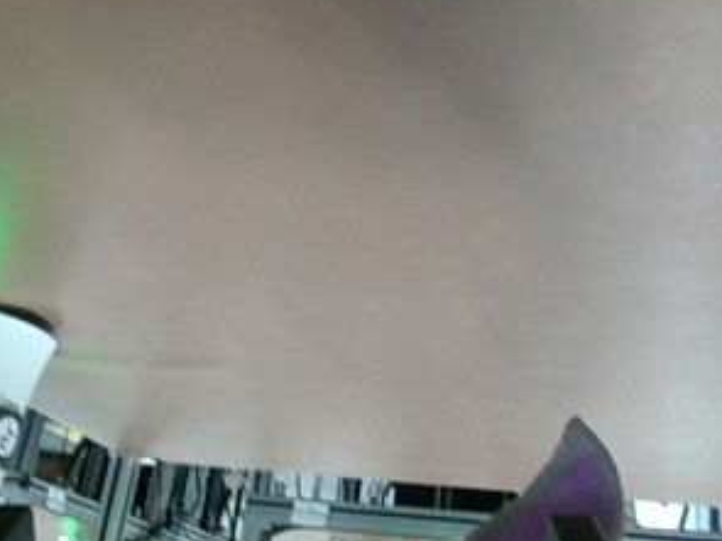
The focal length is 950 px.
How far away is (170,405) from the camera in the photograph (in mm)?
1163

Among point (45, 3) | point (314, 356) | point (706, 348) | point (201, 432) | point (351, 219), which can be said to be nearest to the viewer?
point (45, 3)

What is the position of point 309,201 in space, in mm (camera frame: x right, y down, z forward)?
(-33, -45, 609)

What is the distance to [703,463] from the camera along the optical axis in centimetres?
113.2

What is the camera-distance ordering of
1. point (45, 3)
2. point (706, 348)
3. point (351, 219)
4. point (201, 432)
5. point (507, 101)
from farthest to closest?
point (201, 432) > point (706, 348) > point (351, 219) > point (507, 101) > point (45, 3)

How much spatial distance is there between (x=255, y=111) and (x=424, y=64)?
10.7 cm

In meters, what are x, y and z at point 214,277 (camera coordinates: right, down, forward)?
(-0.117, 0.005, 0.755)

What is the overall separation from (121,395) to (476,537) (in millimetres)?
949

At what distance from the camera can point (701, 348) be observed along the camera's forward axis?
777mm

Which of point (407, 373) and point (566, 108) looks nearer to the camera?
point (566, 108)

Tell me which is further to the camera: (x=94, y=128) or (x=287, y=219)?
(x=287, y=219)

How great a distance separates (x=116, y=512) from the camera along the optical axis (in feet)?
5.102

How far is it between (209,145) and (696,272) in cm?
33.6

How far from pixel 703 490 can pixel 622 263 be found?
2.394ft

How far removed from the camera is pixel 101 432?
134.8cm

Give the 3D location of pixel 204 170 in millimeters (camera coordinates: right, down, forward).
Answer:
(-97, -63, 586)

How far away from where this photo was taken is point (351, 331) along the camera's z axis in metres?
0.838

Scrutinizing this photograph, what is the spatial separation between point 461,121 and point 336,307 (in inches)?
12.16

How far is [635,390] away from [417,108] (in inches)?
19.84

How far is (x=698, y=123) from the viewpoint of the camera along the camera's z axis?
18.97 inches

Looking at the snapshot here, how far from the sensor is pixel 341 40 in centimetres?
45.0

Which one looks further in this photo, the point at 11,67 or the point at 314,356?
the point at 314,356

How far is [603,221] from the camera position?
0.590 meters
